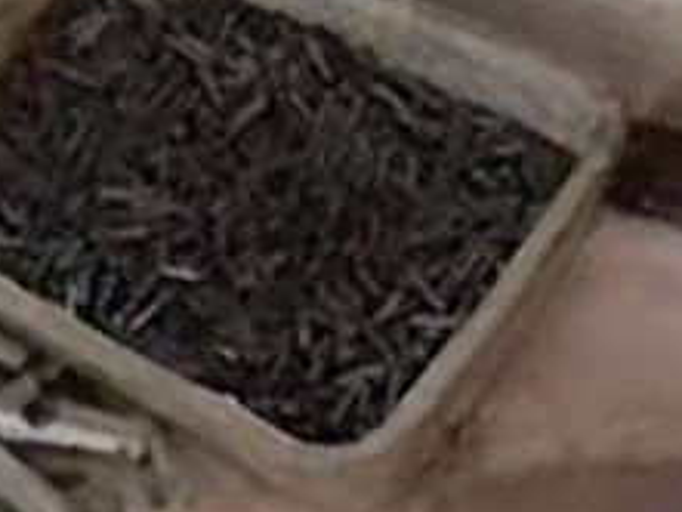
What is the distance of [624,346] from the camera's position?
1.654 feet

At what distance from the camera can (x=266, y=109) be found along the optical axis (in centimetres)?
52.5

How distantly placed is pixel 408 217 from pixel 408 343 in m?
0.047

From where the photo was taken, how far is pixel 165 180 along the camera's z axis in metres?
0.515

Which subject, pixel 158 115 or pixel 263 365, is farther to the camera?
pixel 158 115

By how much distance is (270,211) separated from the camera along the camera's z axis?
0.510 meters

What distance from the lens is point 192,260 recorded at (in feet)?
1.636

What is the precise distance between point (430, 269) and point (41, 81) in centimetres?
12.6

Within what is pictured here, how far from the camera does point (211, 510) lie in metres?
0.474

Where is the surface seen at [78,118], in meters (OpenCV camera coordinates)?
(-0.069, -0.036, 0.528)

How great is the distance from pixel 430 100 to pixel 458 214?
0.119 ft

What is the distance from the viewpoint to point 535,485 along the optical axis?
1.574 ft

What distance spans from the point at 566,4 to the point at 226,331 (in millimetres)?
130

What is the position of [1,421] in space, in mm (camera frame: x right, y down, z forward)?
(-82, 40, 485)

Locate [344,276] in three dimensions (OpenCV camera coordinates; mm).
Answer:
(1, 5, 489)

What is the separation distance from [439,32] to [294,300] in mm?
77

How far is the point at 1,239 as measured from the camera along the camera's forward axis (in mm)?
504

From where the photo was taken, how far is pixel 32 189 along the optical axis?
1.690 ft

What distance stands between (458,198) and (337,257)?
33 mm
